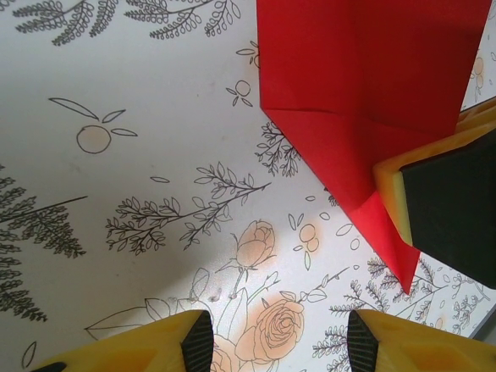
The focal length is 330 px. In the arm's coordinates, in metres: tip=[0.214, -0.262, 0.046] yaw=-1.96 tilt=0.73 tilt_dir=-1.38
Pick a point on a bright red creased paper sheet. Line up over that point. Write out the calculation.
Bright red creased paper sheet: at (364, 78)
Spot straight below the gripper: (224, 292)
Error right in the image ≈ 0.068 m
Error up in the image ≈ 0.085 m
Image right, in the arm's axes = (cos(yaw), sin(yaw)) = (cos(-1.96), sin(-1.96)) = (-0.379, -0.925)
Image up, in the arm's axes = (-sin(yaw), cos(yaw)) = (0.925, -0.379)
Move = error right × image right + error up × image up = 0.068 × (-0.379, -0.925) + 0.085 × (0.925, -0.379) = (0.053, -0.095) m
New position = tip + move = (0.214, -0.262) + (0.053, -0.095) = (0.267, -0.357) m
Length of the move = √(0.053² + (-0.095)²) = 0.109 m
Lined up before moving (within 0.02 m)? 0.109 ≥ 0.02, so no
